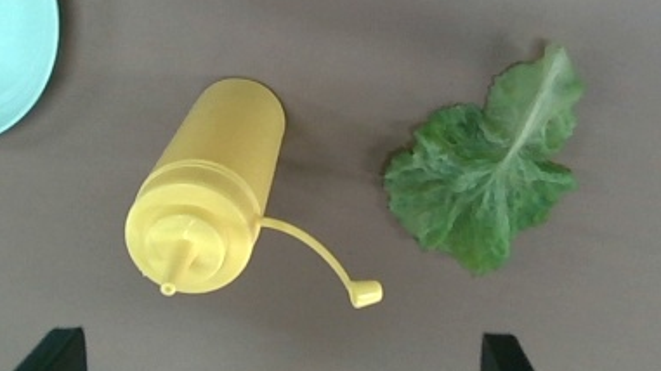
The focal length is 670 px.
If a vertical line is drawn on the image halfway between the leaf and the yellow bottle seen at (196, 219), is the yellow bottle seen at (196, 219) to its left or right? Answer: Left.
If I drag the leaf straight away from the yellow bottle seen at (196, 219), which way does it move in the image, right or left? Answer: Right.
Applying a synthetic depth-of-field filter focused right near the lens, which would lose less detail, the leaf or the yellow bottle seen at (196, 219)? Answer: The yellow bottle.
